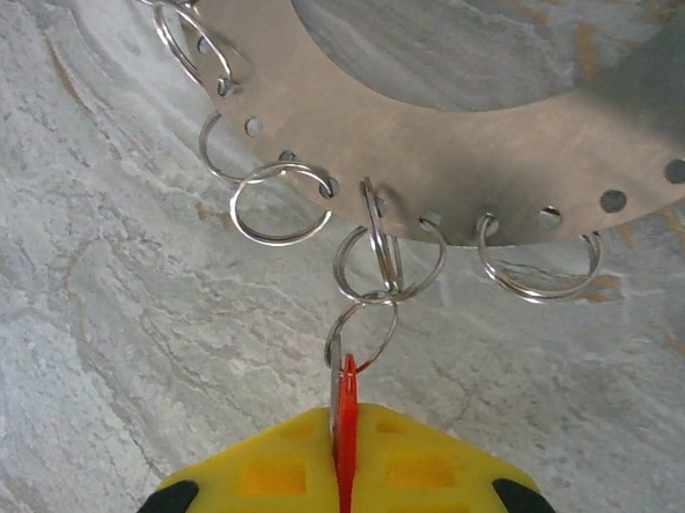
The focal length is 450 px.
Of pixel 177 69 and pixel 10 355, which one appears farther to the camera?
pixel 10 355

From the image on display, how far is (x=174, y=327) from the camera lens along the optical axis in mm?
122

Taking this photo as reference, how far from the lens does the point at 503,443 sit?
9.9 centimetres

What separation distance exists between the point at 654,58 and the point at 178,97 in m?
0.104

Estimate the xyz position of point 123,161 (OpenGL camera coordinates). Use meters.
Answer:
(-0.060, 0.026, -0.122)

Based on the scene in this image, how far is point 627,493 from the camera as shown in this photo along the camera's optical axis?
0.092 meters

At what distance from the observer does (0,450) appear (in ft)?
0.485

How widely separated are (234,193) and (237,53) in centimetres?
3.4

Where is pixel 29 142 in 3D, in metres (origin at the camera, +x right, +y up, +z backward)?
(-0.092, 0.034, -0.131)

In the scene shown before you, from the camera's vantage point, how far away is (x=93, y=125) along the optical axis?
12.4 centimetres

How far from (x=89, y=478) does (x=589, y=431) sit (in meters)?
0.140

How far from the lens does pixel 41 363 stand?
138mm

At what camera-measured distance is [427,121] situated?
97 mm

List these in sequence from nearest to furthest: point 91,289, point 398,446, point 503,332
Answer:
point 398,446, point 503,332, point 91,289

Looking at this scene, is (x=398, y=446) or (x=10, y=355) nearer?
(x=398, y=446)

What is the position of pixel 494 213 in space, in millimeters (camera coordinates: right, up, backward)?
(32, 9, -95)

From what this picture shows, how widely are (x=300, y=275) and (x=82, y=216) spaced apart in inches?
2.69

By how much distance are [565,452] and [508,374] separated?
20 millimetres

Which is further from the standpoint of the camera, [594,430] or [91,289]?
[91,289]

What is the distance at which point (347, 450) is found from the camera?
0.229 feet

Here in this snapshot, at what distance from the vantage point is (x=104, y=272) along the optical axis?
0.127m

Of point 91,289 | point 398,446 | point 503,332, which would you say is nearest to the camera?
point 398,446
